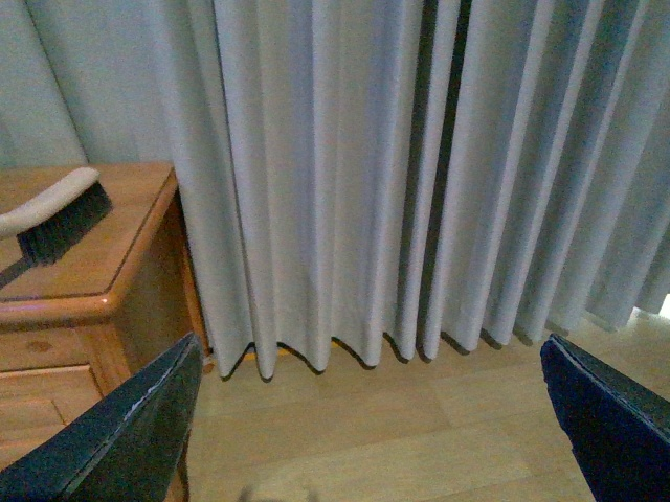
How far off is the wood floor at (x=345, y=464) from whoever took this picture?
79.1 cm
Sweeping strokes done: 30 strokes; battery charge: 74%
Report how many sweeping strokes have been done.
30 strokes have been done.
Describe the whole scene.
A long pale grey curtain hangs across the back of a room with a light wood-look floor. On the left is a brown wooden piece of furniture with a dark-bristled brush lying on top. Two dark gripper fingers reach in from the lower corners.
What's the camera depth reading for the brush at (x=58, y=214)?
51.5 cm
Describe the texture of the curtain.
The curtain hangs in deep vertical folds that make a rippled surface.
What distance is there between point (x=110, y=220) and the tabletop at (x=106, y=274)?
13.2 cm
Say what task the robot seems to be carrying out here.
The robot may be about to pick up or use the brush, though its gripper isn't holding anything yet.
